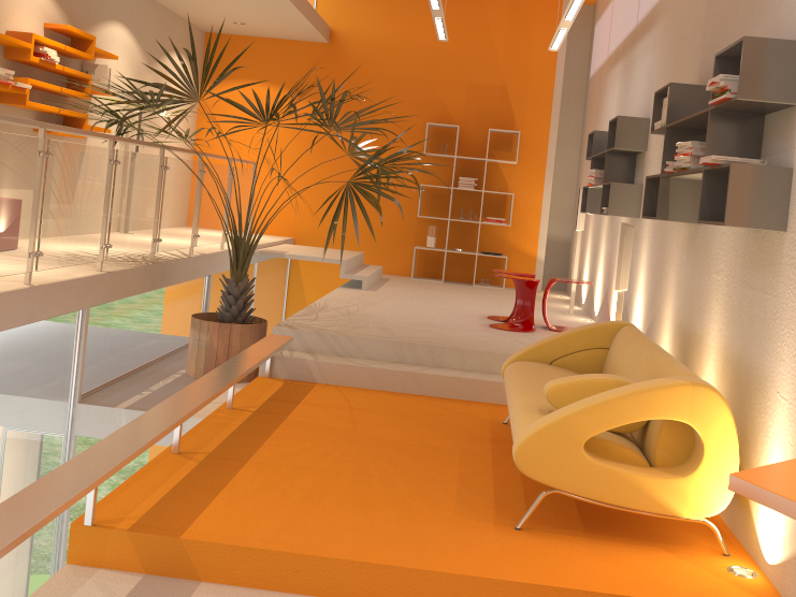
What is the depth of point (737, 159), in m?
4.17
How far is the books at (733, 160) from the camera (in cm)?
417.0
